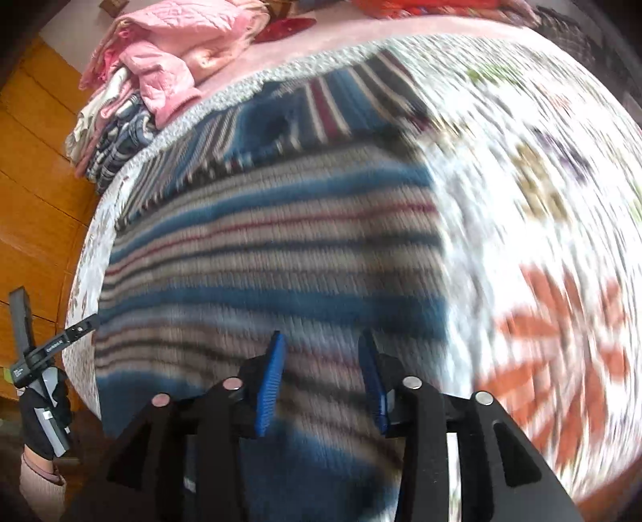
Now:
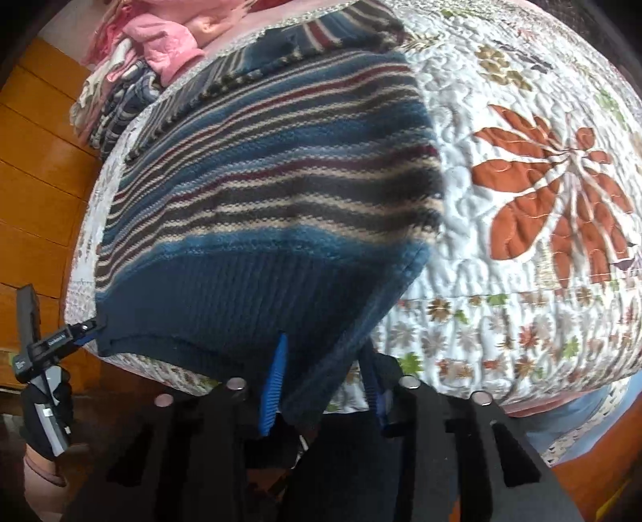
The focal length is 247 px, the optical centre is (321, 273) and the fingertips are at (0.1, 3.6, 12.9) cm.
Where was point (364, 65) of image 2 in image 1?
[376, 186]
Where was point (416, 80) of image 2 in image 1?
[440, 229]
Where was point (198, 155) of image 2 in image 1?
[184, 272]
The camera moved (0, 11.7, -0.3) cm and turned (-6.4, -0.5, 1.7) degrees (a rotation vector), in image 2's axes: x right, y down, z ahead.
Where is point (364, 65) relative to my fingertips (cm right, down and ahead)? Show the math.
Same point in image 1: (376, 186)
Lens distortion: too large to triangulate
Estimated depth ≈ 17.8 cm
Right of the camera ≈ 4.3 cm
Down from the camera ≈ -20.7 cm
Offset = (right, down, depth) - fingertips = (4.3, -20.7, 17.8) - (0.1, 3.6, 12.9) = (4.2, -24.3, 4.9) cm
If I closed now, would that point be between the fingertips? no
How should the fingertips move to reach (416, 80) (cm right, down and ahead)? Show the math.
Same point in image 1: (440, 229)
Lens distortion: too large to triangulate
Estimated depth ≈ 15.0 cm
Right of the camera ≈ 8.1 cm
Down from the camera ≈ -16.4 cm
Offset = (right, down, depth) - fingertips = (8.1, -16.4, 15.0) - (0.1, 3.6, 12.9) = (8.0, -20.0, 2.1) cm
If I closed now, would that point be between the fingertips? no
